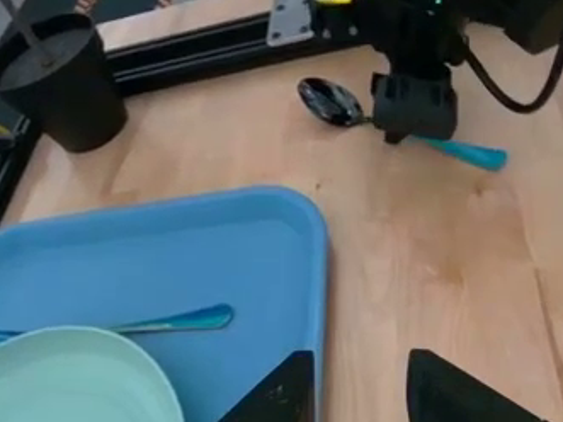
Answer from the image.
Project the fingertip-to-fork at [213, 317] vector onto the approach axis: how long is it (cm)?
28.6
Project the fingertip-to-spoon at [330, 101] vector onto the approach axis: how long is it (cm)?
42.3
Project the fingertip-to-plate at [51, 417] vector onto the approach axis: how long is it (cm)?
24.8
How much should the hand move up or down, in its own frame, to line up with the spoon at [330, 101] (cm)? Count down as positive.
-4.5
